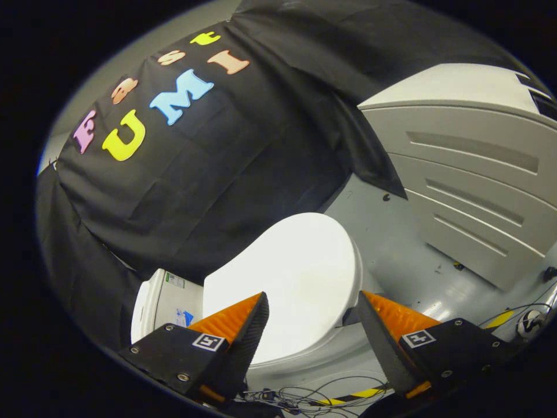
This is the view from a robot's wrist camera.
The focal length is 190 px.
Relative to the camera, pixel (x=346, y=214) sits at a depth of 103.4 cm.
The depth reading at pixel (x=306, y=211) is 127.5 cm.
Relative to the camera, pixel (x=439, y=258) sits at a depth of 49.7 cm.
